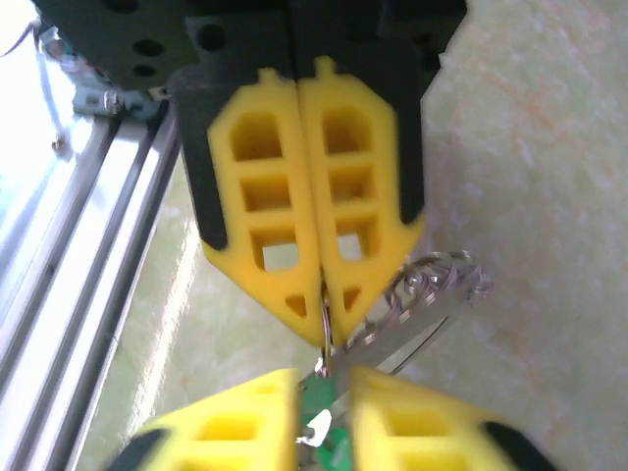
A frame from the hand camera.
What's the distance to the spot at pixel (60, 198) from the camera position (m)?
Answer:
0.268 m.
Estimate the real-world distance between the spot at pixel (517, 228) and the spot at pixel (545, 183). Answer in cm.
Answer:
5.0 cm.
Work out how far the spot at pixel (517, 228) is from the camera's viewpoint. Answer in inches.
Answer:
10.9 in.
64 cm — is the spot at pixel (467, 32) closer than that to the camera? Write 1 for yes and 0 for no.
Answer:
1
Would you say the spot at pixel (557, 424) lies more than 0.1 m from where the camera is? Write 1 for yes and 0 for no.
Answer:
1
